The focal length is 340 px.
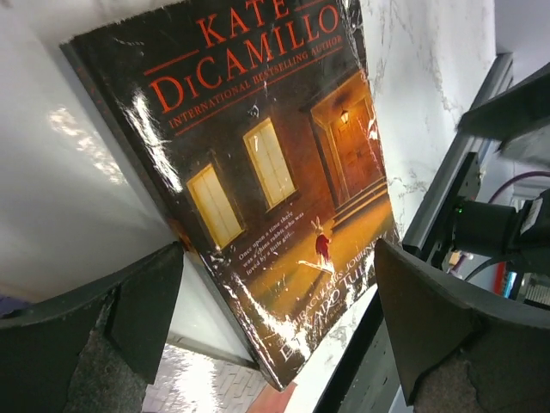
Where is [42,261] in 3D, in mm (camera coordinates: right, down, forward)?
(-81, 18, 113)

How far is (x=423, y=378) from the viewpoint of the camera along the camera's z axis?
98mm

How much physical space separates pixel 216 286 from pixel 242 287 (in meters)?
0.014

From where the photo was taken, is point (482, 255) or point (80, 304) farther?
point (482, 255)

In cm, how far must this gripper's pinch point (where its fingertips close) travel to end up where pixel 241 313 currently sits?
4.0

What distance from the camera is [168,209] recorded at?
0.131m

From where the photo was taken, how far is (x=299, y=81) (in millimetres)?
157

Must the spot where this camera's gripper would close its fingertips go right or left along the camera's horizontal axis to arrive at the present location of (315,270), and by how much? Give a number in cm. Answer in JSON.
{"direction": "right", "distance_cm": 2.2}

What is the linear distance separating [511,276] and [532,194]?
0.178 meters

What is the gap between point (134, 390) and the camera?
3.99 inches

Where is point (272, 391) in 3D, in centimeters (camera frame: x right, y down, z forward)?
(-0.5, 11.5, 21.0)

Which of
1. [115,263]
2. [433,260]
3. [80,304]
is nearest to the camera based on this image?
[80,304]

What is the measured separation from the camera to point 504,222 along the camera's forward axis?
0.360 metres

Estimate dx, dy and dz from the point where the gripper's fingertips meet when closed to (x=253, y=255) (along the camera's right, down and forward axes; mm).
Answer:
(-11, 4, 13)

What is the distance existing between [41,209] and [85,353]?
5.9cm

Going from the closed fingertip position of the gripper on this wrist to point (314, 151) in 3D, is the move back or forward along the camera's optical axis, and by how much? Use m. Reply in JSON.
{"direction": "forward", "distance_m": 0.024}

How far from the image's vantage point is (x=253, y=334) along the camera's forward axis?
172mm

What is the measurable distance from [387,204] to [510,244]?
21.0 centimetres

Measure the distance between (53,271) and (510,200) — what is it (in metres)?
0.739

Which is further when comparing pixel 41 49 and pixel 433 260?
pixel 433 260

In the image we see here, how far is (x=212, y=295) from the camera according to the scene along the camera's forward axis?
169mm

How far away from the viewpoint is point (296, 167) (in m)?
0.168

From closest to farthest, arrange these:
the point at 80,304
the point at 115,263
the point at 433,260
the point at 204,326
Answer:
the point at 80,304 < the point at 115,263 < the point at 204,326 < the point at 433,260

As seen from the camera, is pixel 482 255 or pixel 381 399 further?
pixel 482 255

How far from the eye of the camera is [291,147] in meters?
0.164

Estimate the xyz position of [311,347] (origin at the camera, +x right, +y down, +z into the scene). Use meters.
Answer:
(0.019, 0.086, 0.209)

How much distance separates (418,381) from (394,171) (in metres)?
0.219
